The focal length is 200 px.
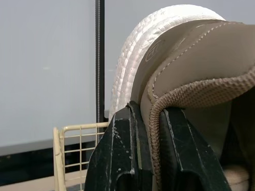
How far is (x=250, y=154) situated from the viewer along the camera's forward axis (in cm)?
9.2

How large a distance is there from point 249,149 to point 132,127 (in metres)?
0.061

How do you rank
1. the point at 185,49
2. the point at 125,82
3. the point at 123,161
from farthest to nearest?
the point at 125,82 > the point at 185,49 > the point at 123,161

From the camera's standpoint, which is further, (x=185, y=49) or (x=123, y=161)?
(x=185, y=49)

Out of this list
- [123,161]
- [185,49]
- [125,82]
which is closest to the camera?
[123,161]

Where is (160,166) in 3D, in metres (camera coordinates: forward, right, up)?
(0.069, 0.011, -0.024)

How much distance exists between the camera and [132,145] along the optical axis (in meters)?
0.064

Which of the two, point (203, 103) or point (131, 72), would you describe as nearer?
point (203, 103)

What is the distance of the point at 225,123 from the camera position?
0.113 m

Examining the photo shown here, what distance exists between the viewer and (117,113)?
0.244 ft

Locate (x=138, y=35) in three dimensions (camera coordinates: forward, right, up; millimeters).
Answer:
(132, 7, 39)

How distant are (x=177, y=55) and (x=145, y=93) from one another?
0.070 ft

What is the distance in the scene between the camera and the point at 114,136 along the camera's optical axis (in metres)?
0.066

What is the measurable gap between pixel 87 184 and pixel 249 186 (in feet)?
0.246

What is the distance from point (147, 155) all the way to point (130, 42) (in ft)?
0.289

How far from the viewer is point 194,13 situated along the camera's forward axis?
0.432ft

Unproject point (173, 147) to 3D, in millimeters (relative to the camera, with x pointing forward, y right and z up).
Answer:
(62, 14, -16)

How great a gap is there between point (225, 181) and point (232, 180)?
44mm

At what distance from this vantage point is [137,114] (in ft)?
0.257

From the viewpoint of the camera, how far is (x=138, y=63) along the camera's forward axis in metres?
0.123

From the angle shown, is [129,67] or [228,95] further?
[129,67]

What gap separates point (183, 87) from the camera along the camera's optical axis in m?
0.070
